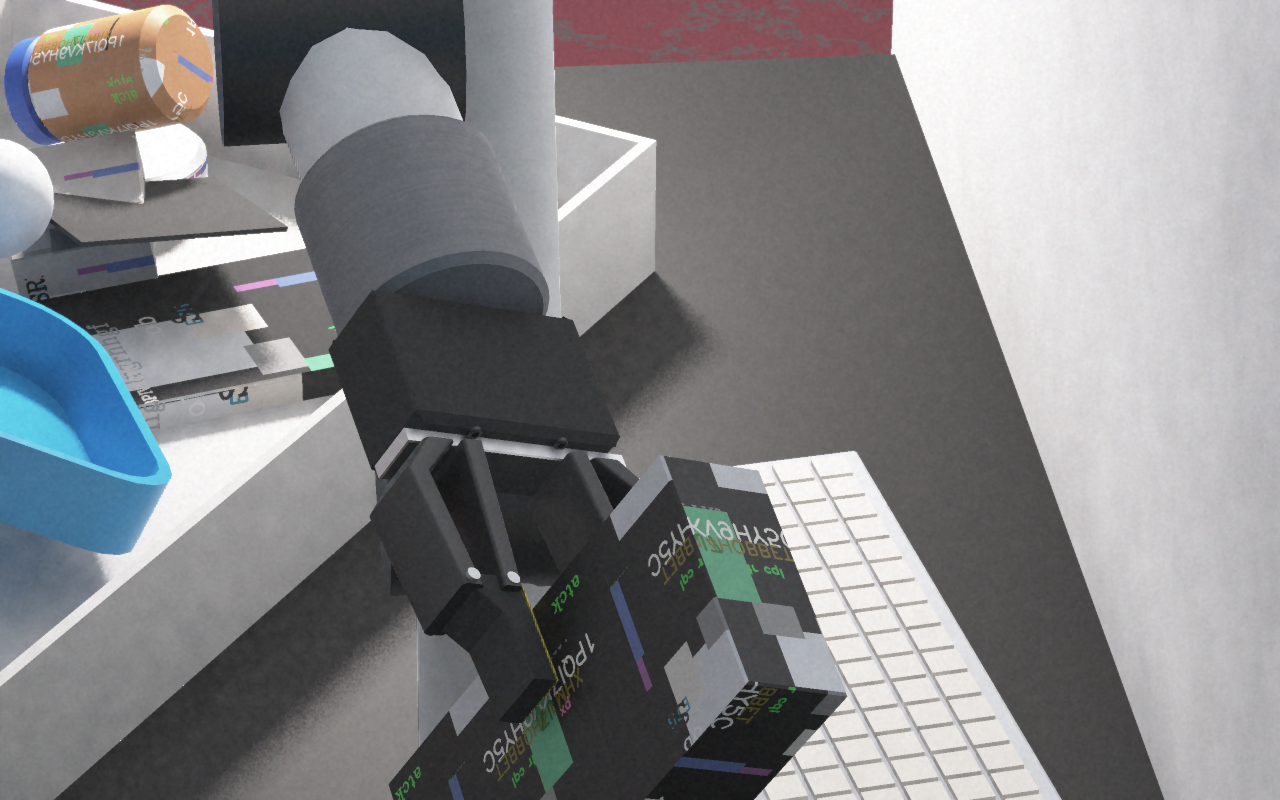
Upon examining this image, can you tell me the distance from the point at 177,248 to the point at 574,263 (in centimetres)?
22.9

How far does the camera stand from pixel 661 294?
7.381 ft

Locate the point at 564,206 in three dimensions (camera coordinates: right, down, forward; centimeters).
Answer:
(-3.7, -9.5, 217.1)

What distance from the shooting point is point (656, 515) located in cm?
132.5

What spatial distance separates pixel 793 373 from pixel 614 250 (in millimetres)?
116

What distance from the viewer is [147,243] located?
2.185 m

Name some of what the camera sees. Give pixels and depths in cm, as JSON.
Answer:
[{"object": "jar", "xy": [109, 76], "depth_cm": 222.4}]

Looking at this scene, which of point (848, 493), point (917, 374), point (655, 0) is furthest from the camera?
point (655, 0)

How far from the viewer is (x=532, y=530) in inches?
65.48

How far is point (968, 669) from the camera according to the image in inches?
75.83

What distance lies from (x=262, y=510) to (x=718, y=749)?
27.10 inches

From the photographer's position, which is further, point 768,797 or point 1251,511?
point 768,797

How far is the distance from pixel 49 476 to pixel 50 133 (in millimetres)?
383

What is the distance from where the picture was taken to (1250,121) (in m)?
1.658

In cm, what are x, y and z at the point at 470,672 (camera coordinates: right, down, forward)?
(-6.6, 10.5, 170.4)

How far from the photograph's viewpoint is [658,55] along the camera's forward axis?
160.75 inches

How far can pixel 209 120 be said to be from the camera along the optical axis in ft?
7.754

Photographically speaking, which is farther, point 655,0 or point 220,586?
point 655,0
